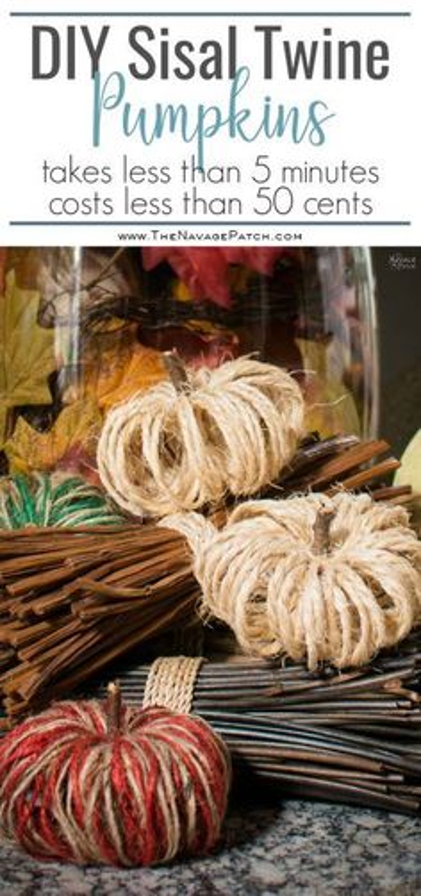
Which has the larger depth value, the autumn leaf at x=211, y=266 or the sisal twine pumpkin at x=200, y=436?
I think the autumn leaf.

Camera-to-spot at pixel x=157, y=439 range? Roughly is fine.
Depth: 100 cm.

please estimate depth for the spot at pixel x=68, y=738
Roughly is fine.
90 cm from the camera.

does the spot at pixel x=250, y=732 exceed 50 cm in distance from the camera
Yes

